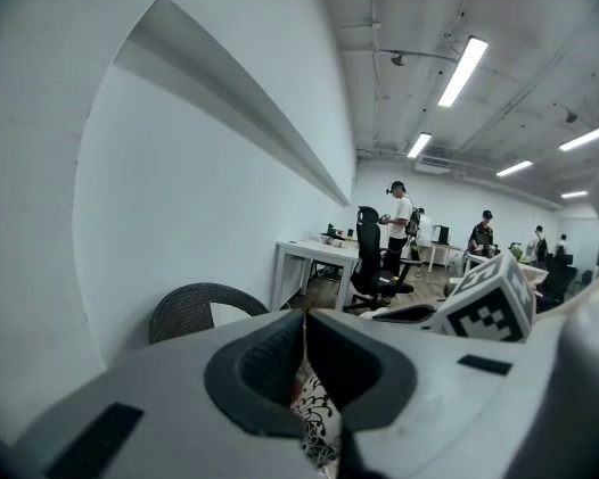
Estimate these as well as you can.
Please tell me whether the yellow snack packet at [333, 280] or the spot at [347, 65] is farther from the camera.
not in this picture
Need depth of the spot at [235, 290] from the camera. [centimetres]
roughly 78 cm
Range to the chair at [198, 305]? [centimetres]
roughly 62 cm
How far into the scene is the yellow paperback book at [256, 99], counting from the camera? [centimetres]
no yellow paperback book in view
